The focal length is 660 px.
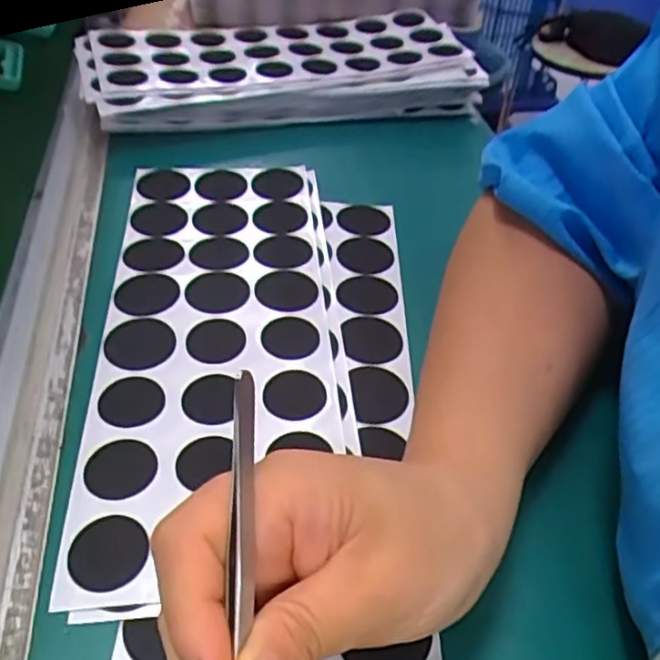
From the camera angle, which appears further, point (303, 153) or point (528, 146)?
point (303, 153)

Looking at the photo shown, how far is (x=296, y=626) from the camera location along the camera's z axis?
17.4 centimetres

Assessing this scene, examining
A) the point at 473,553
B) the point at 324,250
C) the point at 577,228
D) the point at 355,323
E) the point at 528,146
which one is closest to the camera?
the point at 473,553

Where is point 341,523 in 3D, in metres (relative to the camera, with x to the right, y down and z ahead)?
(0.003, 0.055, 0.187)

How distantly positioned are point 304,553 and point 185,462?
113 mm

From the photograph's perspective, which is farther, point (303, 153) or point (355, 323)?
point (303, 153)

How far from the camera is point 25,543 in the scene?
0.262 metres

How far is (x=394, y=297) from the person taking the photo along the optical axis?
0.377 meters

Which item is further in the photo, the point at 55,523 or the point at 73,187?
the point at 73,187

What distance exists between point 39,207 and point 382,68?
281 millimetres

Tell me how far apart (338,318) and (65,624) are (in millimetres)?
192

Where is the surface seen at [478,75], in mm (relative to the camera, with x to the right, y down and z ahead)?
(117, -201, 522)

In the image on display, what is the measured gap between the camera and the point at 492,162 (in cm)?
31.9

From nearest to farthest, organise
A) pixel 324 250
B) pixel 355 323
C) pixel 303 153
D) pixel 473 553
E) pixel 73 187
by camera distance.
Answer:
1. pixel 473 553
2. pixel 355 323
3. pixel 324 250
4. pixel 73 187
5. pixel 303 153

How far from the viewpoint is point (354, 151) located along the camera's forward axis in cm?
53.0

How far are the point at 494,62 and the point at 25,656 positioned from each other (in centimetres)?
117.2

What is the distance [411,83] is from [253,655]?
464 millimetres

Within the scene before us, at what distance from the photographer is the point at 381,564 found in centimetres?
18.3

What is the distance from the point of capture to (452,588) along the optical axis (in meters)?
0.190

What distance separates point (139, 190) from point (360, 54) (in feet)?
0.748

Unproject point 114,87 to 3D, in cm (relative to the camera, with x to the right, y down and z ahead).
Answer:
(-15.5, -17.4, 47.5)

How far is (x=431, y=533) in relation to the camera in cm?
19.4

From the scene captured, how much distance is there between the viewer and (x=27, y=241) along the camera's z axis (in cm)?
41.1
